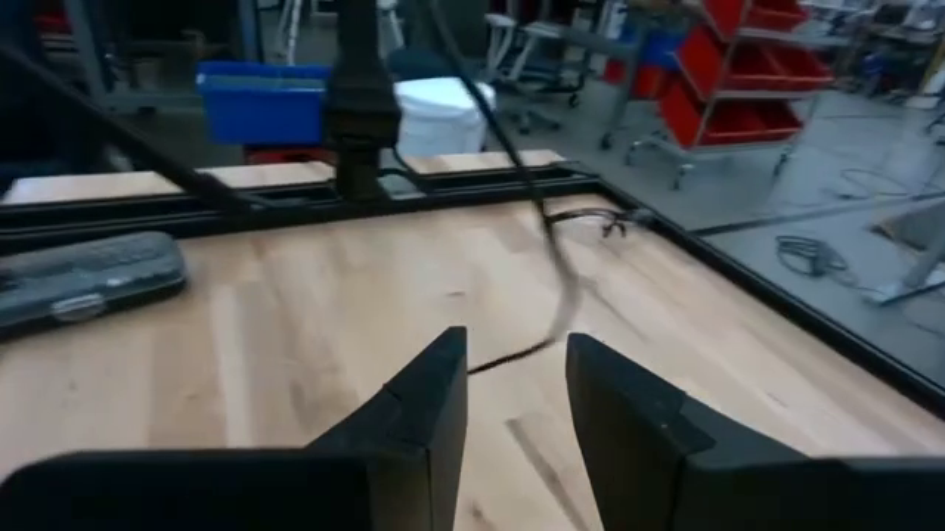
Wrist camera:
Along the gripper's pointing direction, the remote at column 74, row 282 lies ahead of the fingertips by 24.5 centimeters.
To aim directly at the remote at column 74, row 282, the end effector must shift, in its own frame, down.
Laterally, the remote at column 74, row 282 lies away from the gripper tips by 32.4 centimeters to the left.
